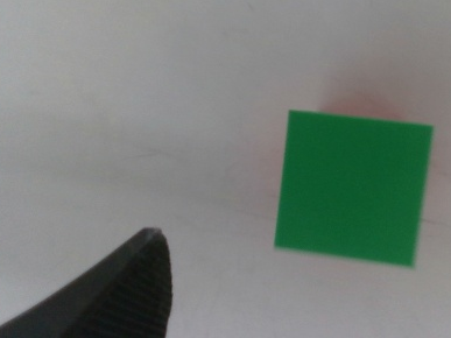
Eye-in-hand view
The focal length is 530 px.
Please estimate how far the green cube at (354,189) lies ahead of the gripper tips along its pointing axis. Report lengths in cm. Format: JSON

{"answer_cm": 6.3}

Is the green cube at (354,189) located at the right of the gripper, in this picture? Format: JSON

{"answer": true}

